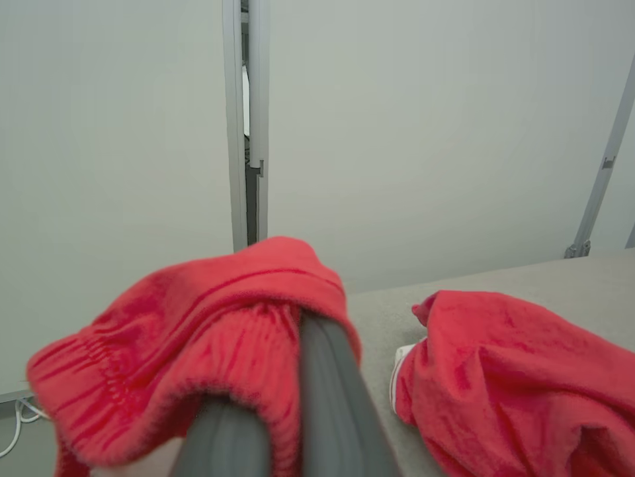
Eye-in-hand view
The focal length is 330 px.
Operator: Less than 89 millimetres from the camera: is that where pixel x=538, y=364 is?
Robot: no
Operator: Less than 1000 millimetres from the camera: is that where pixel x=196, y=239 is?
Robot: yes
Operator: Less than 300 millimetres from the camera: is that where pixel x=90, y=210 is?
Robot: no
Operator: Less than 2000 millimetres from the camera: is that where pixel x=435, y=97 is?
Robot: yes
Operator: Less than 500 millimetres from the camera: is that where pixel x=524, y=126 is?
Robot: no
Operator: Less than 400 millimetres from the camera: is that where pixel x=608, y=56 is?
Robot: no
